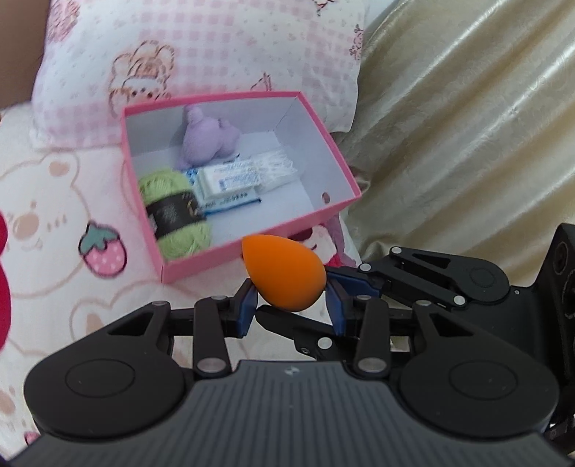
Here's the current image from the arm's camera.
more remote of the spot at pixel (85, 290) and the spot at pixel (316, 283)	The spot at pixel (85, 290)
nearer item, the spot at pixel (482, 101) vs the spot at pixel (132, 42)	The spot at pixel (132, 42)
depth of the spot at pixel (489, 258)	0.48 metres
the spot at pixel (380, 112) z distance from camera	0.69 metres
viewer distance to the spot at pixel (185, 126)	0.36 metres
